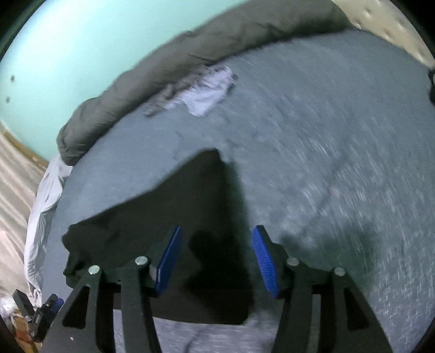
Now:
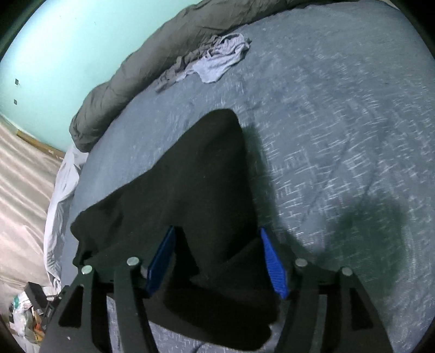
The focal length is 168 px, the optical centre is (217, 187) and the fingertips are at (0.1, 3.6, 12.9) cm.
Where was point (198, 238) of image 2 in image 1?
[191, 247]
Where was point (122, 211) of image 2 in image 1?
[119, 227]
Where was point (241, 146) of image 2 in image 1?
[221, 176]
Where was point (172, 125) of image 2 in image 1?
[162, 153]
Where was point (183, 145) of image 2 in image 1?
[175, 175]
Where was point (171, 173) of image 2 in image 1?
[166, 198]
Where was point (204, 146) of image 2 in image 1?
[192, 176]
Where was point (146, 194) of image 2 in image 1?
[143, 214]
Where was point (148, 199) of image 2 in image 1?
[145, 218]
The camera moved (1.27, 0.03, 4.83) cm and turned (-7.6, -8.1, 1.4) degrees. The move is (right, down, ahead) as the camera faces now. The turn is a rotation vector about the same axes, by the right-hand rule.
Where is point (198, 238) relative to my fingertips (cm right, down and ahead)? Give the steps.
In image 1: (191, 247)
Lens distortion: small
Corrected for the turn = (191, 247) rotated by (7.6, 8.1, -1.4) degrees = (217, 223)
Shift in x = 217 − 198 = 19 px
Pixels from centre = 217 − 217 = 0 px
Depth = (focal length × move right − pixels from centre × move ahead) / shift = (168 × 1.27 − 0 × 4.83) / 19 = (213.36 − 0) / 19 = 213.36 / 19 = 11.2 cm
Right of the camera ≈ -1.3 cm
Down from the camera ≈ 3.6 cm
From the fingertips = (right, down, depth) − fingertips = (-1.3, 3.6, 11.2) − (0.1, 3.6, 12.9) = (-1.4, 0.0, -1.7) cm
Would closing now pinch that exact spot? yes
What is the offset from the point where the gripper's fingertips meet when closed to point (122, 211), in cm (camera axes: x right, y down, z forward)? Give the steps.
In image 1: (119, 227)
Lens distortion: too large to triangulate
Depth ≈ 22.3 cm
Right of the camera ≈ -14.4 cm
Down from the camera ≈ 3.6 cm
From the fingertips = (right, down, depth) − fingertips = (-14.4, 3.6, 22.3) − (0.1, 3.6, 12.9) = (-14.5, 0.0, 9.4) cm
Would closing now pinch that exact spot? no
